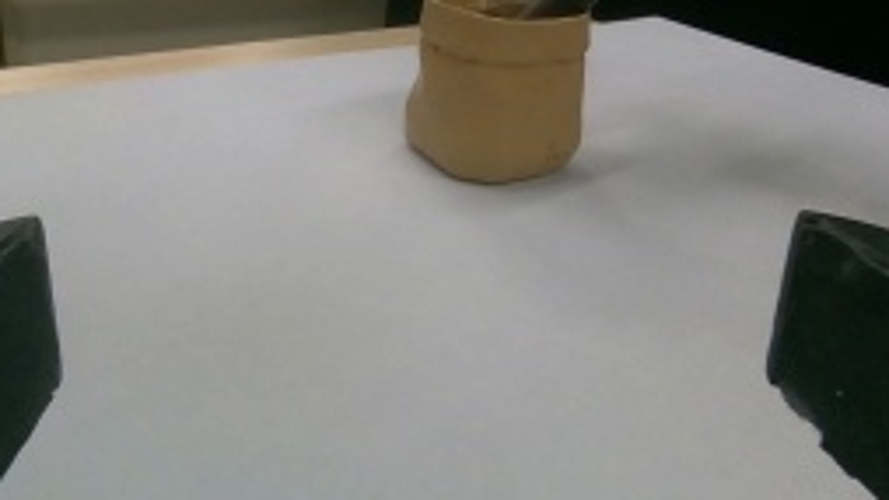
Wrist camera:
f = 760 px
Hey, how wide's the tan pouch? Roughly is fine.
8 cm
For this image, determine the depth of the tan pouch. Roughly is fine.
33 cm
